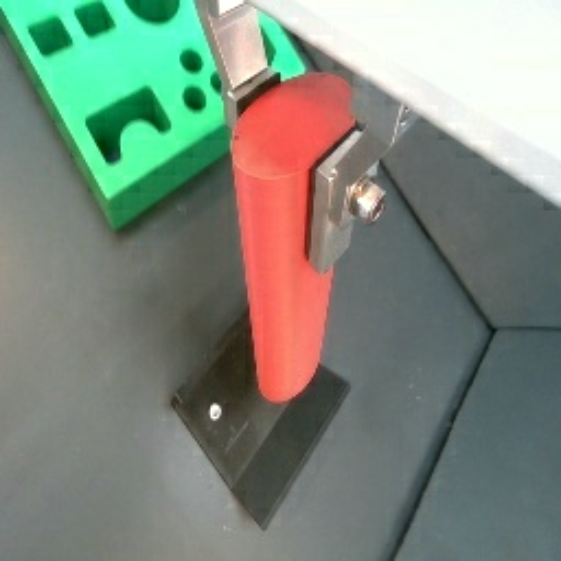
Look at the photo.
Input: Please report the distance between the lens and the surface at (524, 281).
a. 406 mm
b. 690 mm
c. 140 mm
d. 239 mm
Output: a
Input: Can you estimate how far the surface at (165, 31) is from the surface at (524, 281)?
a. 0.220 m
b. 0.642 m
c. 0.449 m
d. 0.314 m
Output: c
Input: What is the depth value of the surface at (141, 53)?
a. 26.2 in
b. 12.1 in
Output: b
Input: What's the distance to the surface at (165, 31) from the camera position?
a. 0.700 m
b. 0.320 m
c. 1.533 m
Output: b
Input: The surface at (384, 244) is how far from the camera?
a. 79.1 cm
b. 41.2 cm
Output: b
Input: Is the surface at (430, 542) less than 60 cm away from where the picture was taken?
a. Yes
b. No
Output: a
